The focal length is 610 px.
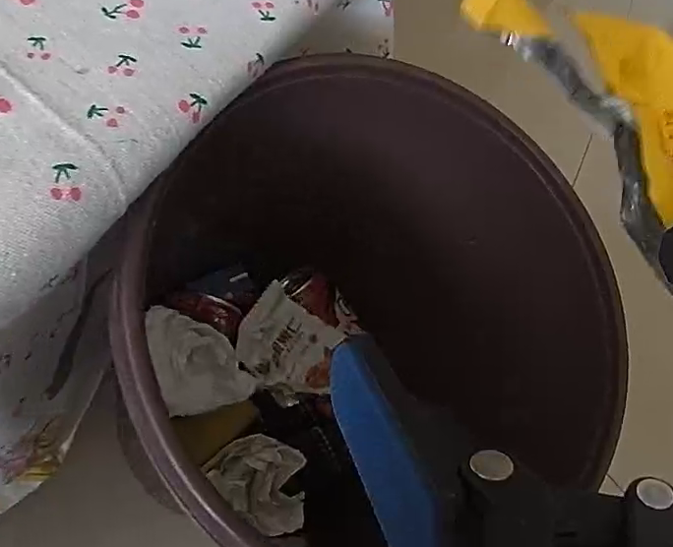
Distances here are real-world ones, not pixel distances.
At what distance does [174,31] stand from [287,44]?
55 millimetres

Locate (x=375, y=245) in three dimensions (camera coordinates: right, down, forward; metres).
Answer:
(0.028, -0.019, 0.428)

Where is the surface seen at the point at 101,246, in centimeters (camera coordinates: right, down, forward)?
(-8.2, -0.9, 20.2)

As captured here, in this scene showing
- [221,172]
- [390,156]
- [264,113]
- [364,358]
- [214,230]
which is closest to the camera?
[364,358]

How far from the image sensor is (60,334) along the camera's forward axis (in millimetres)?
219

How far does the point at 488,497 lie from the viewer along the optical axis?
0.08 metres

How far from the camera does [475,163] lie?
1.142 feet

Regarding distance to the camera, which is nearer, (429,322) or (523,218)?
(523,218)

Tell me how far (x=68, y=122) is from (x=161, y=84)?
0.04 m

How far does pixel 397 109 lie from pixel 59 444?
0.884ft

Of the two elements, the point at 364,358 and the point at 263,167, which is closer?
the point at 364,358

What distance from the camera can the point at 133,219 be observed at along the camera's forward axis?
0.21 m

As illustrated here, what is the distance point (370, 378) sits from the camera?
10.3cm

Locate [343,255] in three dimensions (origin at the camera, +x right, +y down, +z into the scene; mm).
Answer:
(5, -13, 448)

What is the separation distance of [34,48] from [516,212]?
0.28m

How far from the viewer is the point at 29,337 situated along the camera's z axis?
0.19 m

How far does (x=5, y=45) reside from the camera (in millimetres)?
182

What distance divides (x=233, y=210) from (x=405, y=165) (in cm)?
11.3

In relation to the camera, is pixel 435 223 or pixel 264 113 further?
pixel 435 223

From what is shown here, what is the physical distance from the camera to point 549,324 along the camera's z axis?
0.35 meters

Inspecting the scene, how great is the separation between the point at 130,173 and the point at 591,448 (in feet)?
0.82

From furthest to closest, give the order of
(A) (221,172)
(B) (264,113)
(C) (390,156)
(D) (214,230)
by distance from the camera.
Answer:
(D) (214,230) → (C) (390,156) → (A) (221,172) → (B) (264,113)

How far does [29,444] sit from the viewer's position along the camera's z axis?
268 mm
